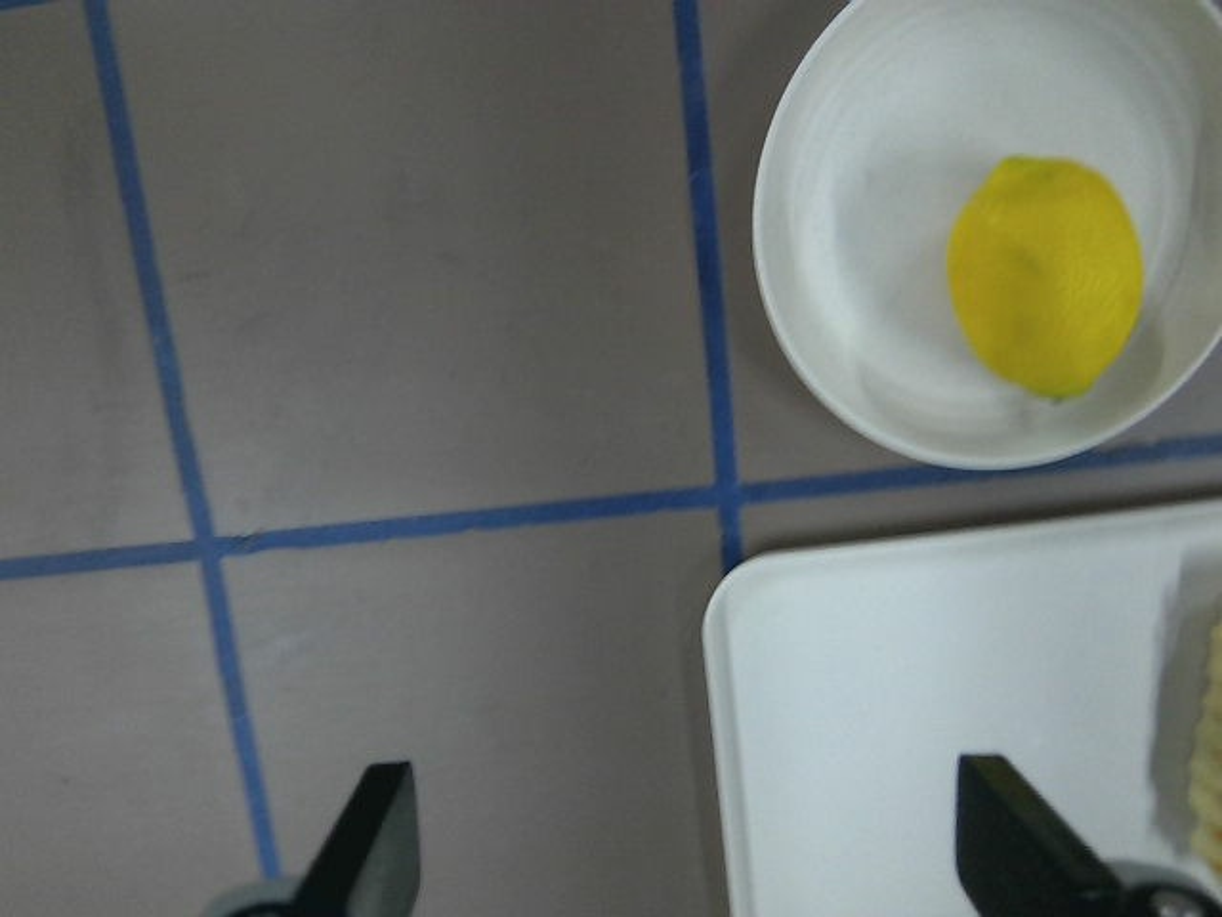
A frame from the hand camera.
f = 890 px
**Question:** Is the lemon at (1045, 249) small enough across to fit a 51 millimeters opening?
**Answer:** nope

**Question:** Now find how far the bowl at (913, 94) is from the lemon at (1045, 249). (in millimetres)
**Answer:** approx. 90 millimeters

